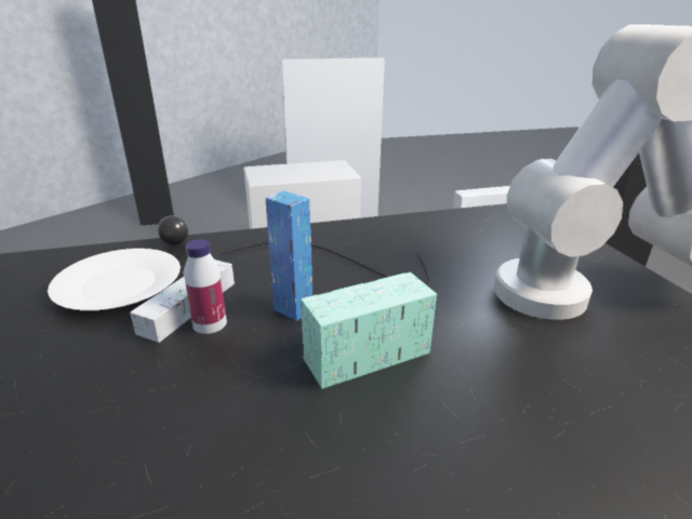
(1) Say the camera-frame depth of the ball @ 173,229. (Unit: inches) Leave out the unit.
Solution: 35
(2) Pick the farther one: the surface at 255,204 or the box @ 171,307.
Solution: surface at 255,204
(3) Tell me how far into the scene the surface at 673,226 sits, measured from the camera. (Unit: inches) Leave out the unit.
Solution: 27
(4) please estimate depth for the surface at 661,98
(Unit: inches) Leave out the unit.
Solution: 23
